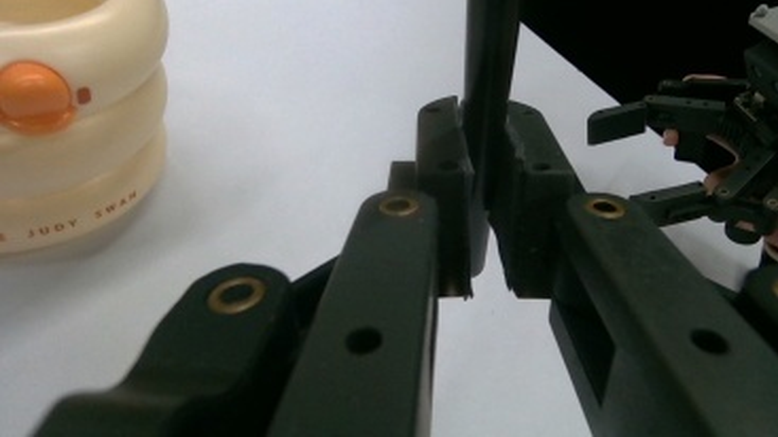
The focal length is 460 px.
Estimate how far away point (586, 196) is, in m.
0.082
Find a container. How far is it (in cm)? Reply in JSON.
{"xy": [64, 96], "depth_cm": 13.3}
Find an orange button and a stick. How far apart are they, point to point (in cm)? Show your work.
Orange button: at (32, 94), depth: about 12.6 cm
Stick: at (490, 56), depth: about 8.7 cm
Offset across the image: about 12.3 cm
Depth offset = 12.6 - 8.7 = 3.9 cm
Straight-line distance = sqrt(offset across the image^2 + depth offset^2) = sqrt(12.3^2 + 3.9^2) = 12.9 cm
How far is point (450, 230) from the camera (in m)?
0.088
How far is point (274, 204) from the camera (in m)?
0.241
